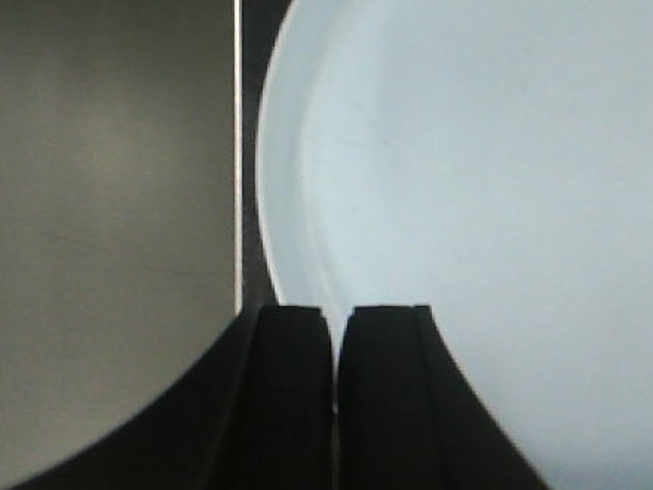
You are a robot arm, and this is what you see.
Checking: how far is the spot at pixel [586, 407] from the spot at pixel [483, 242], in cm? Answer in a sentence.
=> The distance of the spot at pixel [586, 407] from the spot at pixel [483, 242] is about 5.2 centimetres.
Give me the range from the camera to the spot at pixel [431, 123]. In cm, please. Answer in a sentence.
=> The camera is separated from the spot at pixel [431, 123] by 19.6 centimetres.
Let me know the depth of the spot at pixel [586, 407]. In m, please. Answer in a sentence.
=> The camera sees the spot at pixel [586, 407] at a depth of 0.200 metres.
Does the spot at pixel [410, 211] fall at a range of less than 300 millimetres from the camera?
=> Yep
